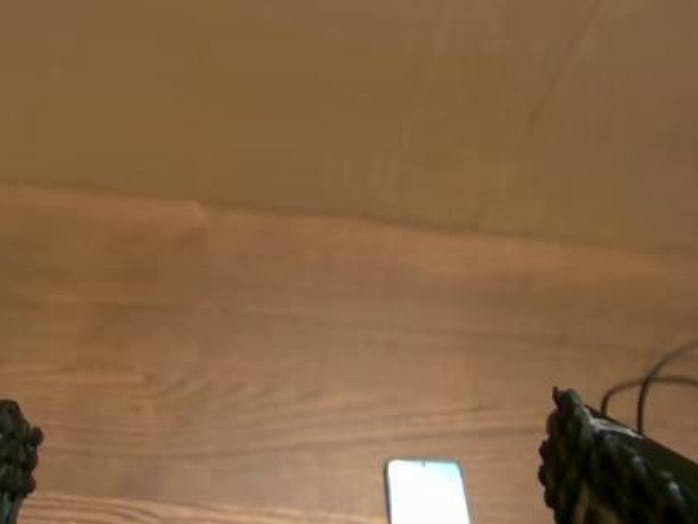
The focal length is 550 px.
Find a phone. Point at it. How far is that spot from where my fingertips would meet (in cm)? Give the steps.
Where the fingertips would meet: pixel (287, 428), depth: about 9.5 cm
Phone: pixel (427, 493), depth: about 51.8 cm
Forward = object depth - fingertip depth = 51.8 - 9.5 = 42.3 cm
Right of the fingertips: about 13.0 cm
Down from the fingertips: about 21.2 cm
Total distance = sqrt(forward^2 + right^2 + down^2) = sqrt(42.3^2 + 13.0^2 + 21.2^2) = 49.1 cm
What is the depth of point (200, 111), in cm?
62.6
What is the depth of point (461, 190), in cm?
70.4
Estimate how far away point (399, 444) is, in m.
0.55
